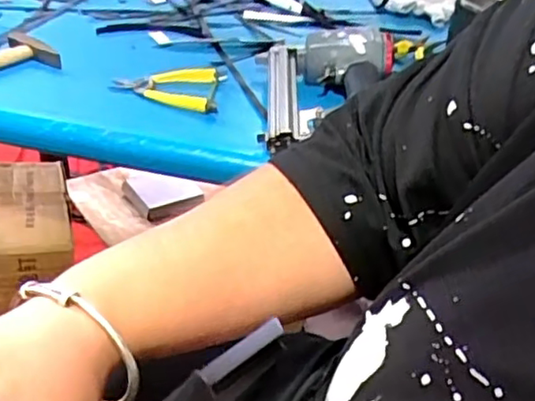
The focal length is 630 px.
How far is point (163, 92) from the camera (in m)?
0.748
